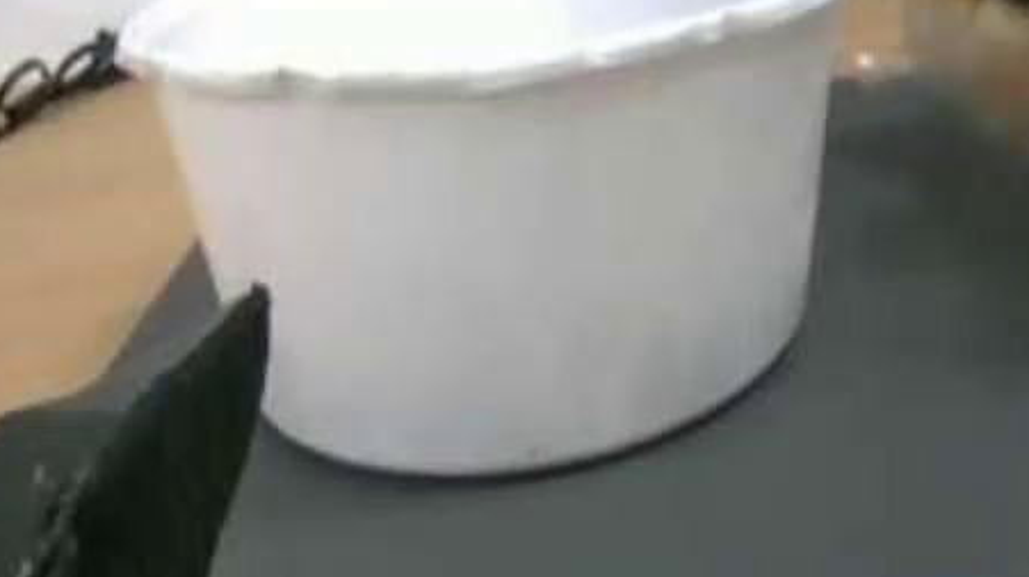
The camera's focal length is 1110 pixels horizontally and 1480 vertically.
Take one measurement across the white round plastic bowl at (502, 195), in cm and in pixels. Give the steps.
Actual size ≈ 18.5 cm
Edge pixels: (203, 245), (820, 143)
Size in the image = √((820 - 203)² + (245 - 143)²) = 625 px
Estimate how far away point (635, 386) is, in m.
0.32
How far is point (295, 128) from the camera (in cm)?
28.4
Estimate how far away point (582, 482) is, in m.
0.33
